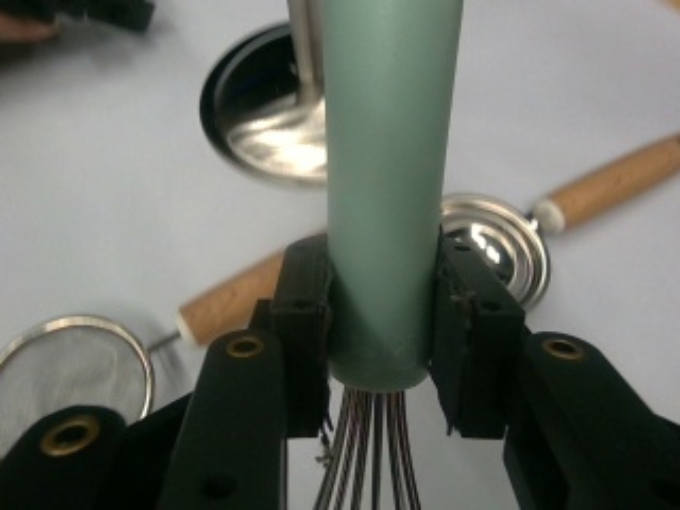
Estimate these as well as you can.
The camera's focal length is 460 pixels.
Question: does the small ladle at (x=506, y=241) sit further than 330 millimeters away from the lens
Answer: no

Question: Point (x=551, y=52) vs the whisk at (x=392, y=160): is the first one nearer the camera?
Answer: no

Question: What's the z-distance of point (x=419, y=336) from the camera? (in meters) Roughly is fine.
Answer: roughly 0.09 meters

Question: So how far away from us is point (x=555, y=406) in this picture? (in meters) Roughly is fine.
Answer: roughly 0.06 meters

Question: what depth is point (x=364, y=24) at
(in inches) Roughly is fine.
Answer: roughly 3 inches

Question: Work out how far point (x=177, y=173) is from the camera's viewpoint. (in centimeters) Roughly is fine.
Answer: roughly 27 centimeters

